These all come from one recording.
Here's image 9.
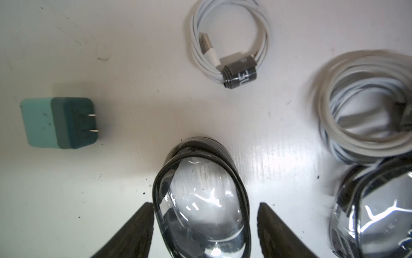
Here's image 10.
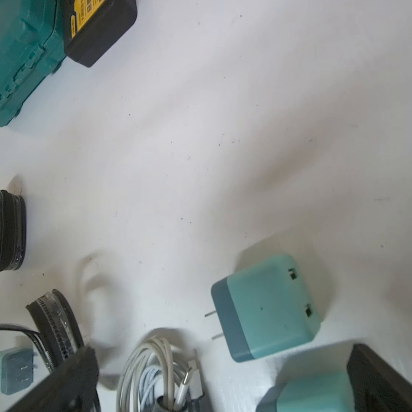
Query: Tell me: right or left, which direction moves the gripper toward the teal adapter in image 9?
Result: Left
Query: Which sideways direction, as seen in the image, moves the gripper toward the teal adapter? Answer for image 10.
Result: Right
